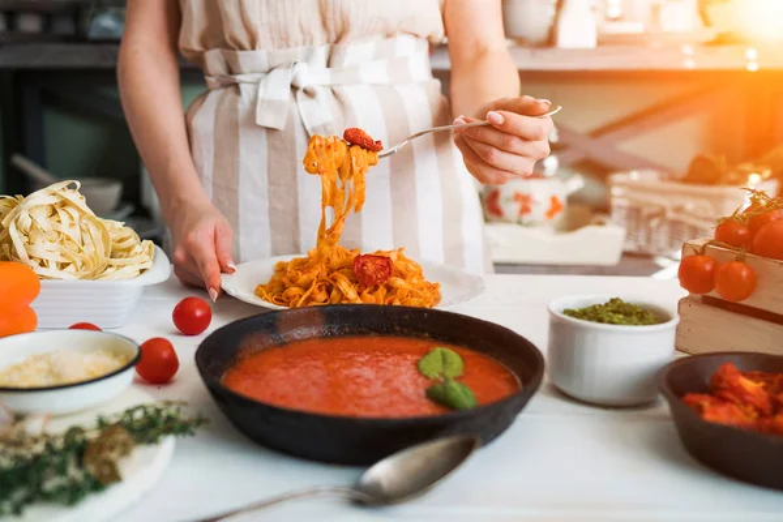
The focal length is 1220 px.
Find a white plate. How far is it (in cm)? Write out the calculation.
Pixel: (433, 273)
Endpoints: (225, 281), (483, 283)
Size in pixels = sqrt((483 - 225)^2 + (283 - 281)^2) = 258 px
Actual size ≈ 25.9 cm
Distance from the camera = focal length * actual size / size in pixels = 1220 * 25.9 / 258 = 122.5 cm
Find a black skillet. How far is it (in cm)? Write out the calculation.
Pixel: (358, 429)
Endpoints: (206, 383), (540, 377)
Size in pixels = sqrt((540 - 206)^2 + (383 - 377)^2) = 334 px
Actual size ≈ 23.8 cm
Distance from the camera = focal length * actual size / size in pixels = 1220 * 23.8 / 334 = 86.9 cm
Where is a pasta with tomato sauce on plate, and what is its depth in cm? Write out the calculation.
Pixel: (341, 261)
Endpoints: (333, 136), (354, 302)
Size in pixels = sqrt((354 - 333)^2 + (302 - 136)^2) = 167 px
Actual size ≈ 16.3 cm
Distance from the camera = focal length * actual size / size in pixels = 1220 * 16.3 / 167 = 119.1 cm
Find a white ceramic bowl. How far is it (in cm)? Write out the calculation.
Pixel: (97, 298)
Endpoints: (37, 313), (170, 276)
Size in pixels = sqrt((170 - 37)^2 + (313 - 276)^2) = 138 px
Actual size ≈ 12.4 cm
Distance from the camera = focal length * actual size / size in pixels = 1220 * 12.4 / 138 = 109.6 cm
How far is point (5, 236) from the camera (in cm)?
109.4
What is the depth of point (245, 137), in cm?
142.1
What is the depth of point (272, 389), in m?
0.909
